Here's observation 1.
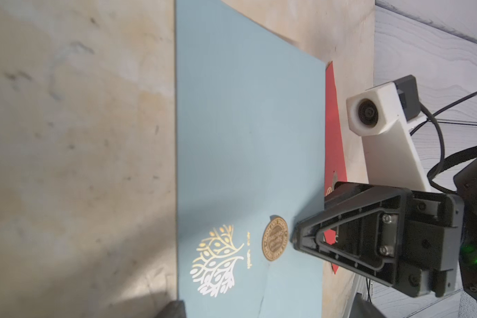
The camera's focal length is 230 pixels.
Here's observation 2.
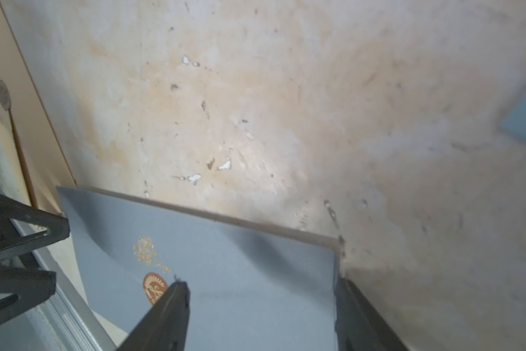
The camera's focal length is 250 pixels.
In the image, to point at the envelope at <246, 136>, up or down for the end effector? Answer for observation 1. up
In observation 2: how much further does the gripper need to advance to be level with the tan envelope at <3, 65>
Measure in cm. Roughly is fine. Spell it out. fifteen centimetres
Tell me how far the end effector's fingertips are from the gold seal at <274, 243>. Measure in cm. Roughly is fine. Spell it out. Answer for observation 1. four centimetres
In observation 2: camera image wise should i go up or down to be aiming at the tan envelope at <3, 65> up
